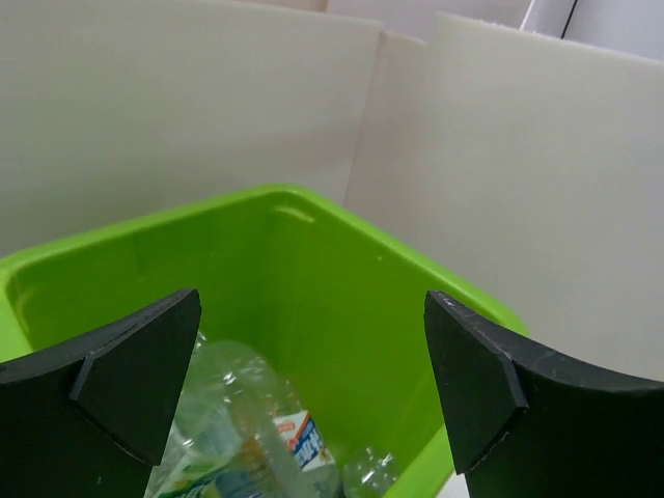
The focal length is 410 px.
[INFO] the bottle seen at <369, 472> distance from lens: 0.42 m.
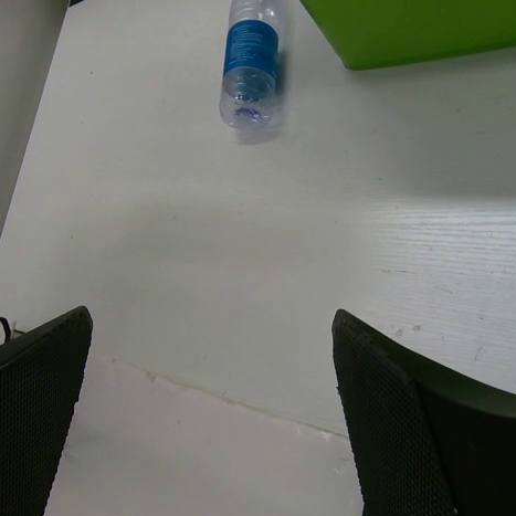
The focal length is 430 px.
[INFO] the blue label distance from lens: 0.48 m.
